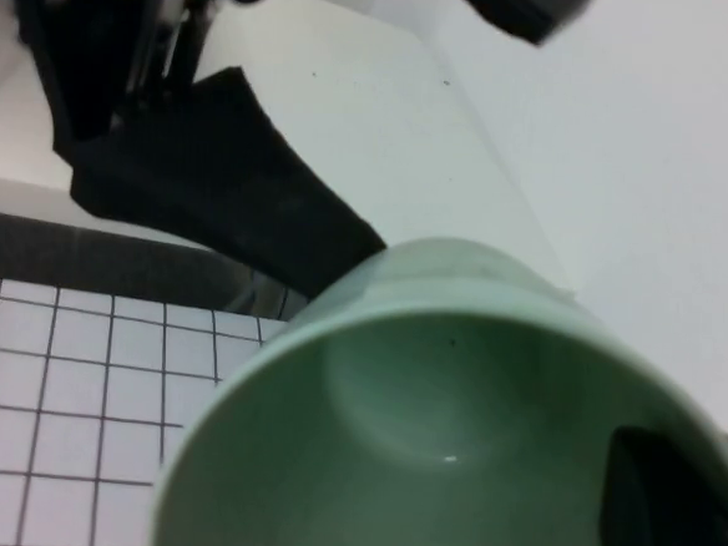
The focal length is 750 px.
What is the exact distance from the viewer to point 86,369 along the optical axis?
1.837 ft

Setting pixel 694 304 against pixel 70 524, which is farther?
pixel 694 304

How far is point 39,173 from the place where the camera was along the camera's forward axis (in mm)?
614

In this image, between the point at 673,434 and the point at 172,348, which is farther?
the point at 172,348

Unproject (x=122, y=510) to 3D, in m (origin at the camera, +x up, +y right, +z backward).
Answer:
(-0.154, -0.156, -0.490)

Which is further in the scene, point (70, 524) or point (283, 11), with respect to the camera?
point (283, 11)

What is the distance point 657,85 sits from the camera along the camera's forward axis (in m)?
0.767

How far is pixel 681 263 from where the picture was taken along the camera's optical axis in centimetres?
68.7

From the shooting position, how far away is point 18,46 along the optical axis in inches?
28.64

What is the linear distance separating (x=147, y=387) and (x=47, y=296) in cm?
11.1

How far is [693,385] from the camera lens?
65.1cm

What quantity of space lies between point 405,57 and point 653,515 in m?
1.128

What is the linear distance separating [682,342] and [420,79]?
0.603m

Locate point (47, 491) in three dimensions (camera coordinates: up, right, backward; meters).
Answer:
(-0.139, -0.200, -0.480)

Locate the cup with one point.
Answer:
(473, 413)

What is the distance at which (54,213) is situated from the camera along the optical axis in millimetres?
625

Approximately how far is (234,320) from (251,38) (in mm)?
460

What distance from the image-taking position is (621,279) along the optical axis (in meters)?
0.751
